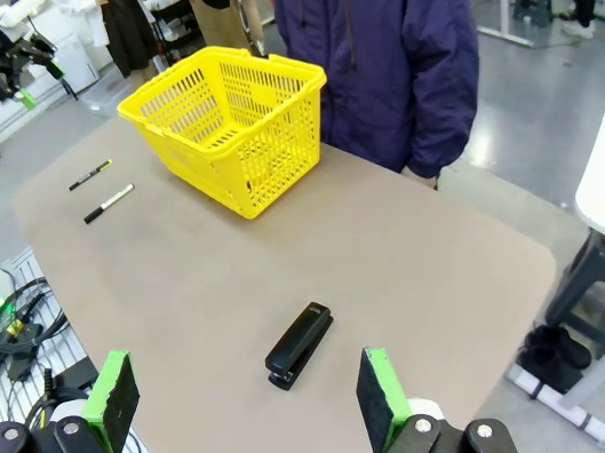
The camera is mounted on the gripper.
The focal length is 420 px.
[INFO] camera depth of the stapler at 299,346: 50.3 cm
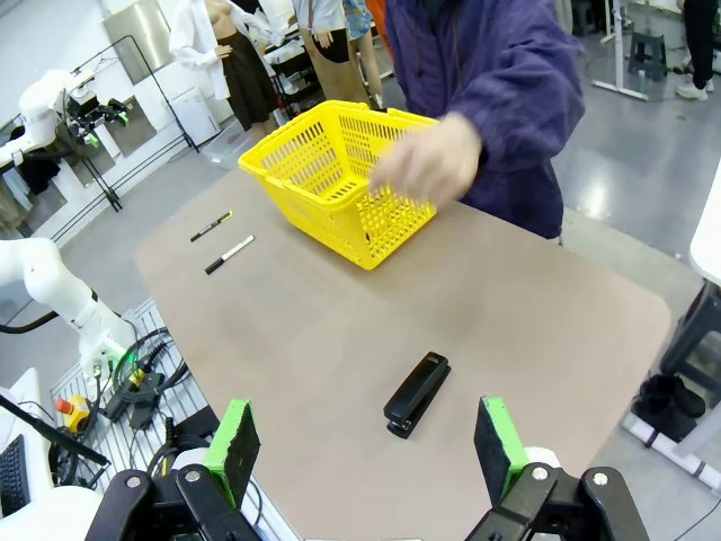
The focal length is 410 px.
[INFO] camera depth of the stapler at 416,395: 50.0 cm
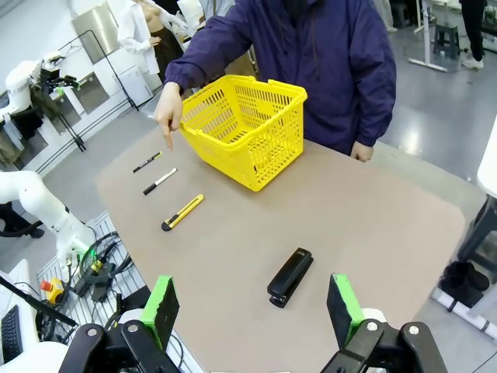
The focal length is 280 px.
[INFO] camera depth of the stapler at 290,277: 49.8 cm
